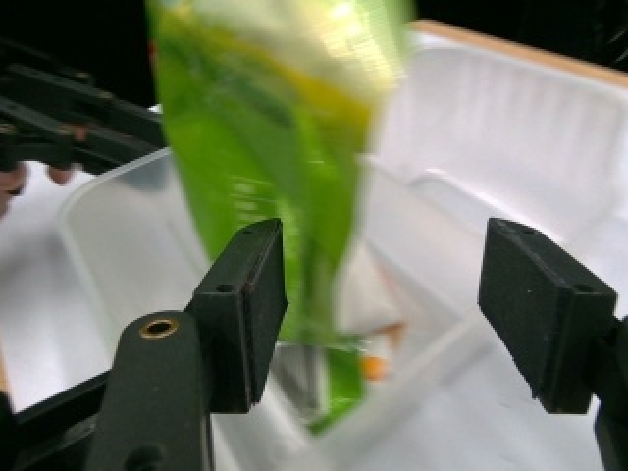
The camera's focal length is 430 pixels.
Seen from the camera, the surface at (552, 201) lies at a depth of 0.237 m.
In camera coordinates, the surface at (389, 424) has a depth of 0.184 m.
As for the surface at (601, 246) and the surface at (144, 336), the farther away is the surface at (601, 246).
